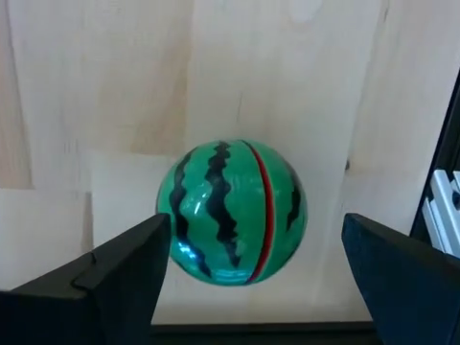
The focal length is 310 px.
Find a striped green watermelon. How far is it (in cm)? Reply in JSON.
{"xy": [231, 195], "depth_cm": 11.1}
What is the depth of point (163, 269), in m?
0.099
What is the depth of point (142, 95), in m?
0.148
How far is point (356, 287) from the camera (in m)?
0.204
